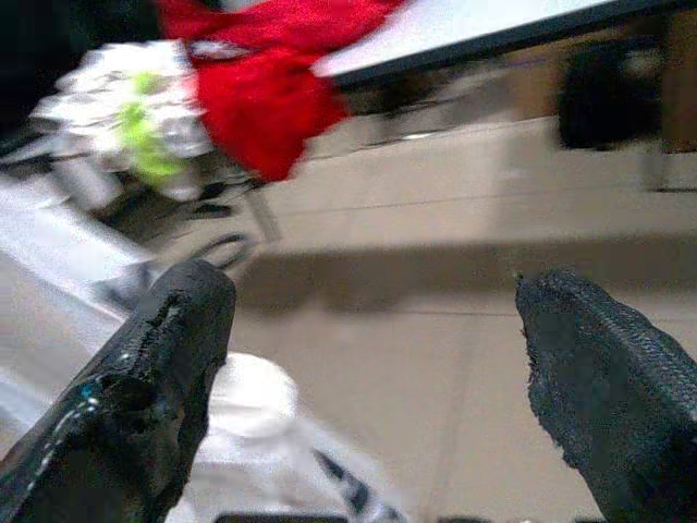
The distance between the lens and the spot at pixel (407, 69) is 57 cm.
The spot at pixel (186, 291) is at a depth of 8 cm.
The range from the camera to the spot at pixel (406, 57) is 56 cm.
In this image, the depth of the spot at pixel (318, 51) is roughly 71 cm.
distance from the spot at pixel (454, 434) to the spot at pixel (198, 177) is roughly 73 cm
